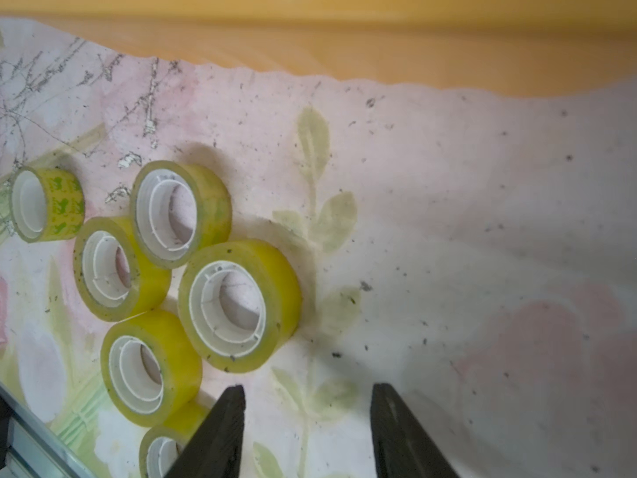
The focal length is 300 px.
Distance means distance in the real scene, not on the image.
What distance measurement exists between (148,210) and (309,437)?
0.379ft

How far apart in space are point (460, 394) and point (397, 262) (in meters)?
0.046

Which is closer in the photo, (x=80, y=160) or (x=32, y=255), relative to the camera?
(x=80, y=160)

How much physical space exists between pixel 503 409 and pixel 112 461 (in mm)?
215

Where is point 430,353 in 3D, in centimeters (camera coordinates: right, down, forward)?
(3.8, 3.7, 10.5)

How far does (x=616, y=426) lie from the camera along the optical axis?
90mm

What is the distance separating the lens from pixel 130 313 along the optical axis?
0.134 metres

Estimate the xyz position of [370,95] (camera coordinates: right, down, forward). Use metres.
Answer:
(0.018, -0.047, 0.104)

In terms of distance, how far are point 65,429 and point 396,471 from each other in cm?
23.0

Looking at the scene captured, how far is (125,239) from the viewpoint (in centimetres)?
12.9

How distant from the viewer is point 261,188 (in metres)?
0.123

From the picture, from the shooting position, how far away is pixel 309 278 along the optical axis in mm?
119

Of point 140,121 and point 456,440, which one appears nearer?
point 456,440

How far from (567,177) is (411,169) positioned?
42mm

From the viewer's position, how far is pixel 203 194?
0.115 m

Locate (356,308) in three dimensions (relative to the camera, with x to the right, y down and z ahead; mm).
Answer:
(14, 24, 113)

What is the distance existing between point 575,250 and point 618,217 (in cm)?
1.2

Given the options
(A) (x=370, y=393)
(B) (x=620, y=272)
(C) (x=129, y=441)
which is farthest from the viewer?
(C) (x=129, y=441)

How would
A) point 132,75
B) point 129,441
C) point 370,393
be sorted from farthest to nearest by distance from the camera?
point 129,441 → point 132,75 → point 370,393

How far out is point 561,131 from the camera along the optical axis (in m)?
0.087

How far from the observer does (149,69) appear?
0.451 ft

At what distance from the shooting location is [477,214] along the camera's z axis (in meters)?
0.096

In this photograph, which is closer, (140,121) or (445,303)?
(445,303)
